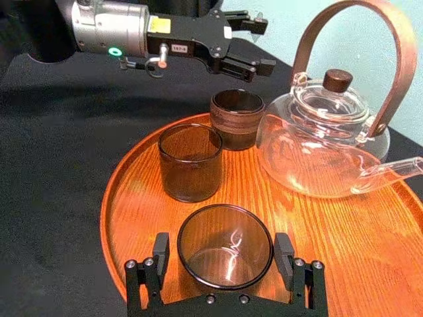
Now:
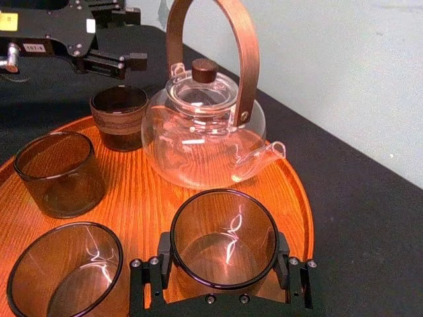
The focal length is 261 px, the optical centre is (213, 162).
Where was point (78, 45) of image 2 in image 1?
[218, 48]
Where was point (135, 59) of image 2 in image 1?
[265, 64]
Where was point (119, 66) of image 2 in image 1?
[252, 69]
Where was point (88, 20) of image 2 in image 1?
[225, 28]
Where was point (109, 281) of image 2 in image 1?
[230, 267]
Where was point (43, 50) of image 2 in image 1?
[186, 51]
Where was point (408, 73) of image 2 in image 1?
out of view
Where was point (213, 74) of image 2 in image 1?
[346, 85]
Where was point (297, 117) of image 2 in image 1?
[405, 139]
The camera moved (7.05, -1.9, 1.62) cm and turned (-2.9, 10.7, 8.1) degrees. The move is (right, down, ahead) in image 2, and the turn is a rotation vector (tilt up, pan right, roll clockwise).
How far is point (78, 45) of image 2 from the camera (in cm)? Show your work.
Match in image 1: (218, 48)
Lens distortion: small
Corrected for the turn = (218, 48) rotated by (2.9, -10.7, -8.1) degrees = (151, 33)
Disparity in x = 151 - 78 = 73 px
Pixels from centre = 151 - 213 = -62 px
Depth = (focal length * move right - pixels from centre * move ahead) / disparity = (261 * 7.05 - (-62) * 1.62) / 73 = (1840.05 - (-100.44)) / 73 = 1940.49 / 73 = 26.6 cm
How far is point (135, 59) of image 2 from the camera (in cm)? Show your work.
Match in image 1: (265, 64)
Lens distortion: small
Corrected for the turn = (265, 64) rotated by (2.9, -10.7, -8.1) degrees = (201, 47)
Disparity in x = 201 - 135 = 66 px
Pixels from centre = 201 - 213 = -12 px
Depth = (focal length * move right - pixels from centre * move ahead) / disparity = (261 * 7.05 - (-12) * 1.62) / 66 = (1840.05 - (-19.44)) / 66 = 1859.49 / 66 = 28.2 cm
